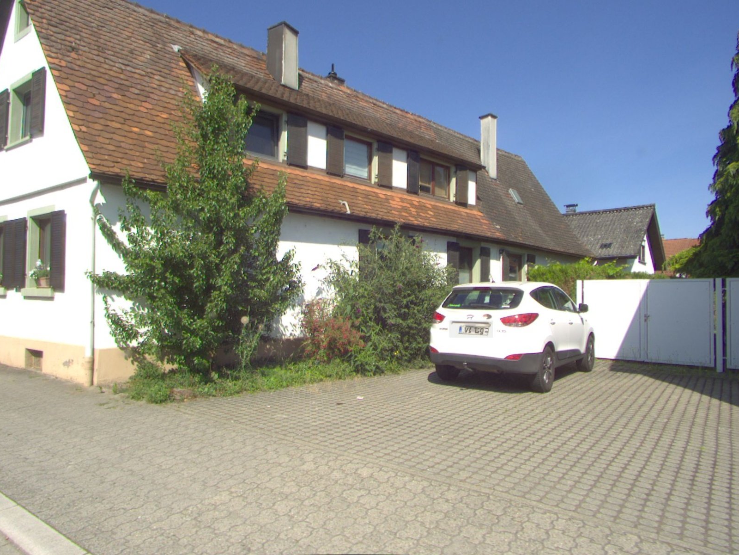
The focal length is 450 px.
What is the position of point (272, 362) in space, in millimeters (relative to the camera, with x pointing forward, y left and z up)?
(8482, 1841, -1549)

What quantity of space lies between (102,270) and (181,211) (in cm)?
203

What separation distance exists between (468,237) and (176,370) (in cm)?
840

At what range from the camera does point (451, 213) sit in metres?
13.4

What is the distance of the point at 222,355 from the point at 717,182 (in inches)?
592

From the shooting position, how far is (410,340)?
9117mm

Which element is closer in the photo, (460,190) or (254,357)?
(254,357)

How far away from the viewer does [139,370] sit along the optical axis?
23.1ft

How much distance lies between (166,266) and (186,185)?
1249 millimetres

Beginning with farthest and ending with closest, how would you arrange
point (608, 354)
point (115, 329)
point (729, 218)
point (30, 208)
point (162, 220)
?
point (729, 218)
point (608, 354)
point (30, 208)
point (115, 329)
point (162, 220)

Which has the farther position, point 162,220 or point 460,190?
point 460,190

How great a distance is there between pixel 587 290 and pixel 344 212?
621cm

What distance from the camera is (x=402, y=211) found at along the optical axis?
11.7m

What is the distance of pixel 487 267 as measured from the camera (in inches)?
541

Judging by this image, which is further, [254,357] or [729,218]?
[729,218]

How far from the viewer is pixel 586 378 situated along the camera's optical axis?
848 centimetres

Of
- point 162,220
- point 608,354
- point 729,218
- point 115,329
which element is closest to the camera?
point 162,220

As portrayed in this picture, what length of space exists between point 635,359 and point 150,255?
33.7ft

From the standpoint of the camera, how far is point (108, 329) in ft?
22.6

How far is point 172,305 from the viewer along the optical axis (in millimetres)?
6278

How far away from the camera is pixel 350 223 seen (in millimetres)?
10294

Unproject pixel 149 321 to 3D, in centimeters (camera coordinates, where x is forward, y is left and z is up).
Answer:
(709, 351, -68)

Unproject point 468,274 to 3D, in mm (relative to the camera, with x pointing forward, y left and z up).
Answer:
(13660, -2949, 71)
